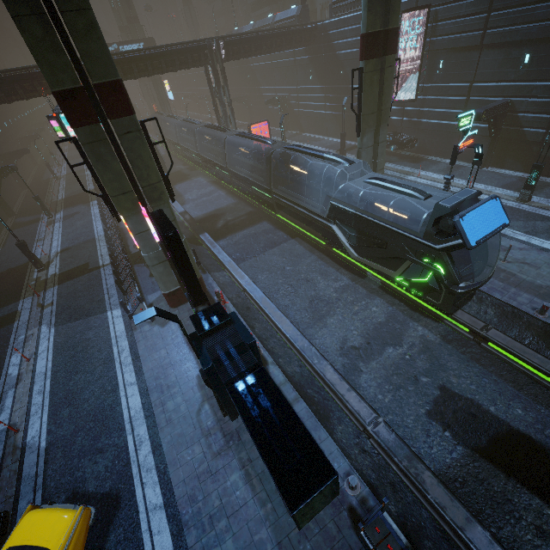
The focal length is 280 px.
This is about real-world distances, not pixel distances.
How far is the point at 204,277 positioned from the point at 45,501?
37.3ft

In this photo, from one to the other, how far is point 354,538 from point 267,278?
42.0 feet

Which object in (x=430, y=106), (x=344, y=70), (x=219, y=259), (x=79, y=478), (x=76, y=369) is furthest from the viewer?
(x=344, y=70)

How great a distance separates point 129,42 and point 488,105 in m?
52.2

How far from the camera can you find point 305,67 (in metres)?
36.2

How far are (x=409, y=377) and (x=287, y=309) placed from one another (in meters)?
6.75

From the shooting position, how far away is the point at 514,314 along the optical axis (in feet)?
39.9

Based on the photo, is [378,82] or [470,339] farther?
[378,82]

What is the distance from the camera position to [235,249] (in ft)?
69.5

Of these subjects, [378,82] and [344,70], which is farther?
[344,70]

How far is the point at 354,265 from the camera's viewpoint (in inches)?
682

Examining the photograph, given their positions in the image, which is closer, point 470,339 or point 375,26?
point 470,339

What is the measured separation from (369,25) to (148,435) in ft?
67.8

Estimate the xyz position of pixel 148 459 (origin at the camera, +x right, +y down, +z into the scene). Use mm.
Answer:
(-4372, 6357, 9484)

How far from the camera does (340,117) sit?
113 feet

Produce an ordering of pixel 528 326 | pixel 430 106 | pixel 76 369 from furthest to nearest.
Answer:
pixel 430 106
pixel 76 369
pixel 528 326

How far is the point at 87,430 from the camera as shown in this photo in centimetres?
1059

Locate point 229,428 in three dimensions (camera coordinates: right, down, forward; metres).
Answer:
(-1.62, 5.51, 9.88)

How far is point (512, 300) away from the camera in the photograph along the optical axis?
1238cm

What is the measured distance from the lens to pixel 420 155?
2758cm

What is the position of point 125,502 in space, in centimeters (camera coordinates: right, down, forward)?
(-467, 712, 862)

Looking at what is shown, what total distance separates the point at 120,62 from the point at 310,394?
31211 mm

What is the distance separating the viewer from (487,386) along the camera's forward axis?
423 inches
